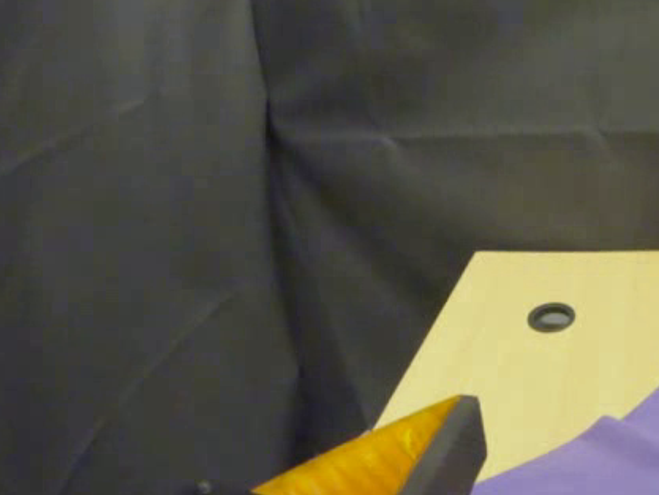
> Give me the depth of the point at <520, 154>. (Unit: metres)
0.686 m
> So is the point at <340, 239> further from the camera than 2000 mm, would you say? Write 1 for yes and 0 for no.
0
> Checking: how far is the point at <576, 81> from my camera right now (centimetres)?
57.0 cm
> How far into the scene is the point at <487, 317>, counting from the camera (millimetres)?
636 mm
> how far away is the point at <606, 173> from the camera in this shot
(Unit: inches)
24.2 in
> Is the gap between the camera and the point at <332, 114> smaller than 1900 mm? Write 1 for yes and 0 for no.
1
